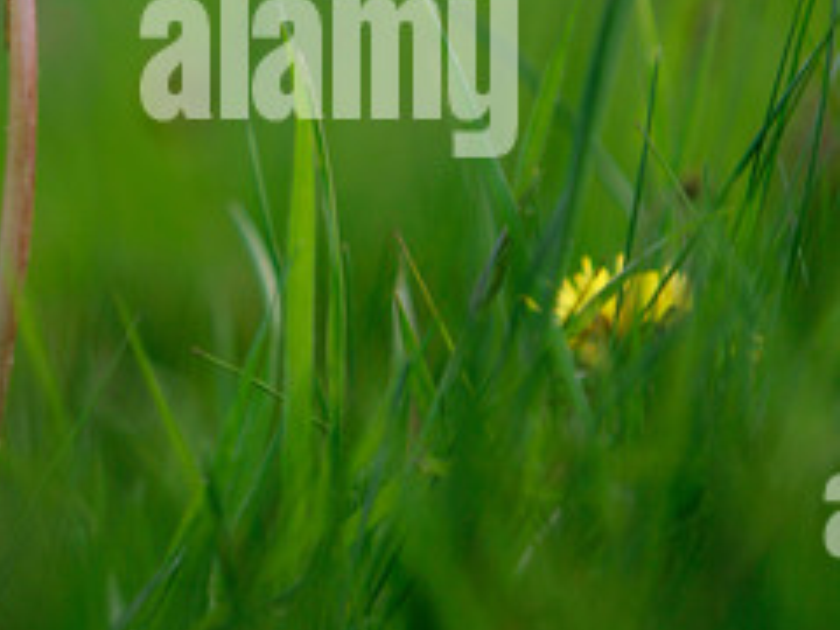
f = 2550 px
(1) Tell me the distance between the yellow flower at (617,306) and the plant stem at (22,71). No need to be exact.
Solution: The distance separating the yellow flower at (617,306) and the plant stem at (22,71) is roughly 12cm.
